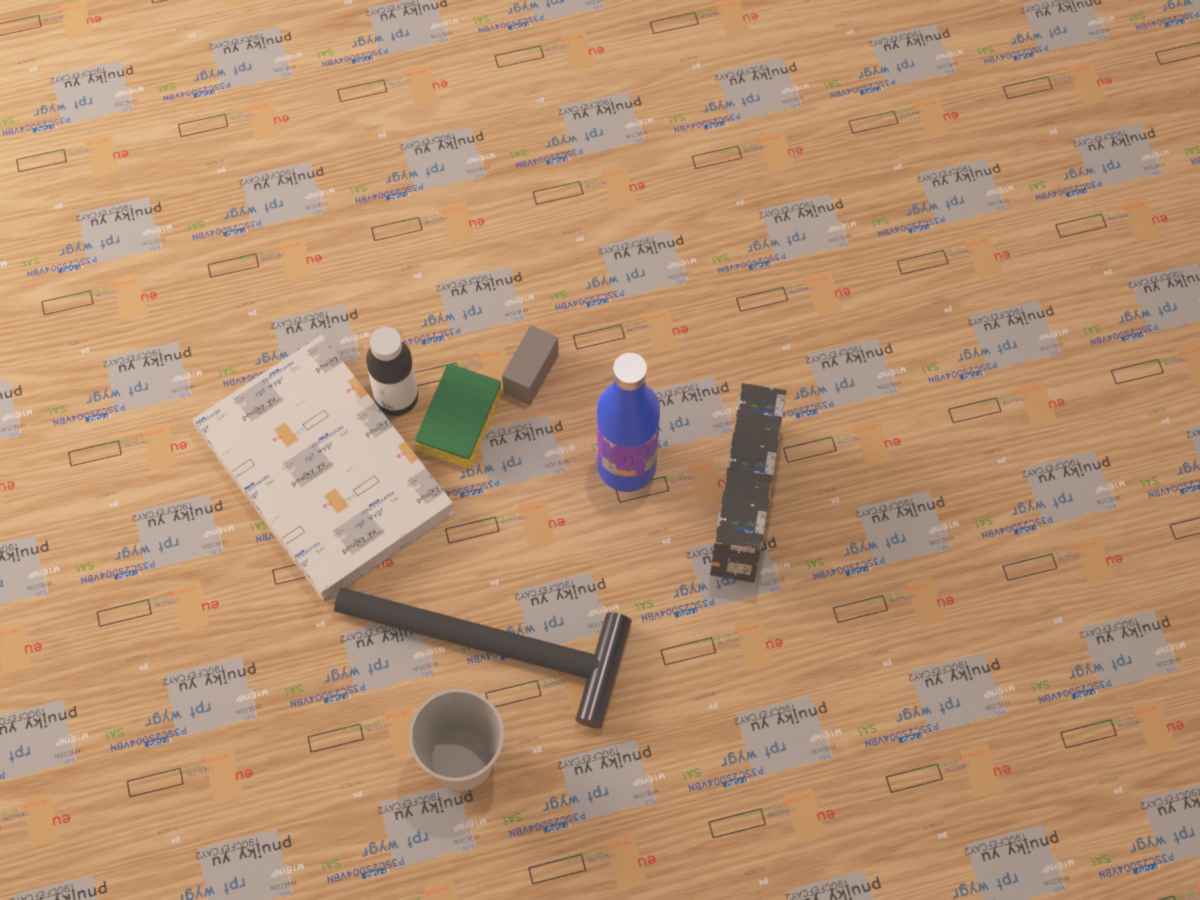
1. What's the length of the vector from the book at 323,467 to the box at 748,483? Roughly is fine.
about 0.4m
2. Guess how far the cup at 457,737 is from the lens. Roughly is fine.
about 2.1m
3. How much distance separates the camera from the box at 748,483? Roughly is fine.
about 2.1m
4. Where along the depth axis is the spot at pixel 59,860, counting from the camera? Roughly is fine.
about 2.1m
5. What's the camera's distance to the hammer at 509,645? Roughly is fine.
about 2.1m
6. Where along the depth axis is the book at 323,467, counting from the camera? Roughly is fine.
about 2.2m
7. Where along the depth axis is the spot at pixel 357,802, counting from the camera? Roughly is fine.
about 2.1m
